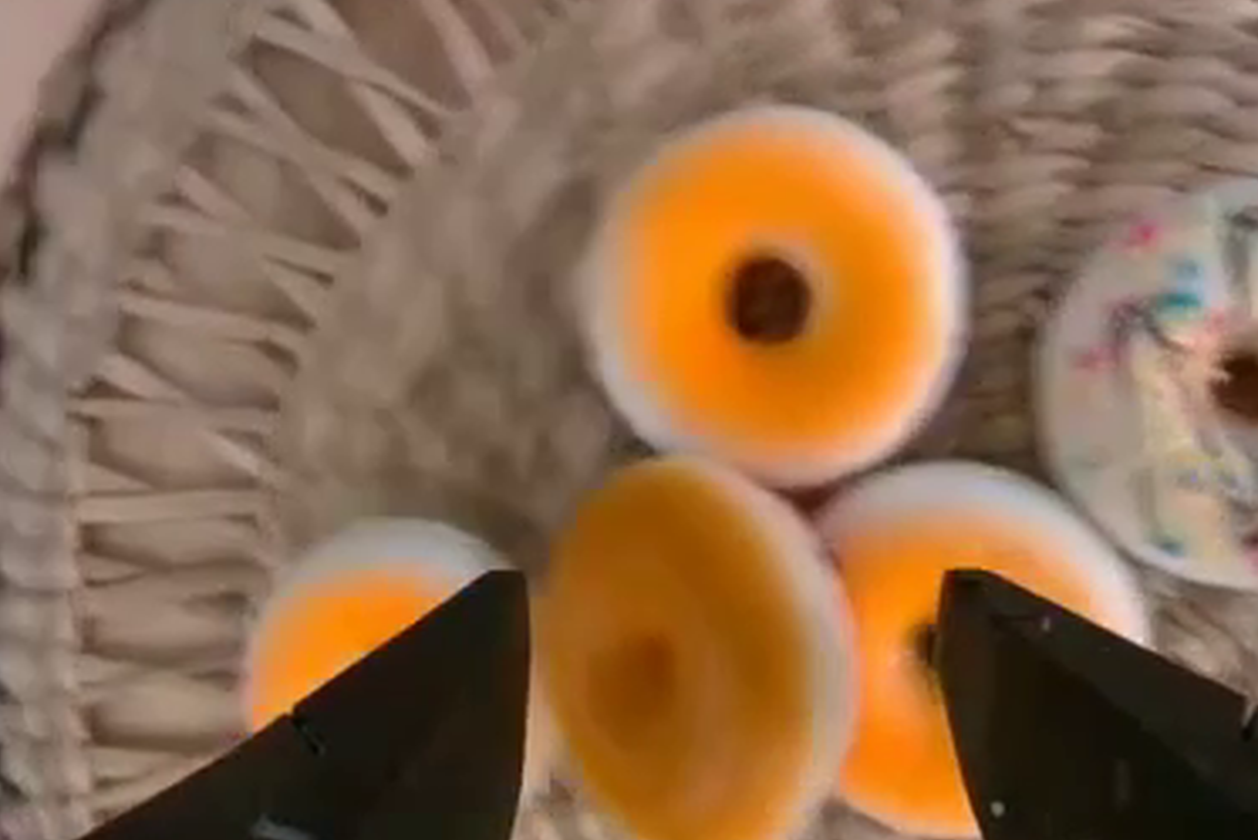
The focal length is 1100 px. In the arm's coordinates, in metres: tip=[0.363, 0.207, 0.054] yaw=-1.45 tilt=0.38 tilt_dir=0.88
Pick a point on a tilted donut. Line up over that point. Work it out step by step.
Tilted donut: at (693, 652)
Going straight down, the gripper lands at: (787, 587)
Gap right in the image ≈ -0.010 m
Gap up in the image ≈ -0.008 m
Image right, in the arm's axes = (cos(yaw), sin(yaw)) = (cos(-1.45), sin(-1.45)) = (0.121, -0.993)
Image up, in the arm's axes = (-sin(yaw), cos(yaw)) = (0.993, 0.121)
Move = gap right · image right + gap up · image up = -0.010 · (0.121, -0.993) + (-0.008) · (0.993, 0.121) = (-0.009, 0.009) m
Goal = tip + move = (0.363, 0.207) + (-0.009, 0.009) = (0.354, 0.216) m
Distance to move = √((-0.009)² + 0.009²) = 0.013 m
Lined up before moving (within 0.02 m)? 0.013 < 0.02, so yes
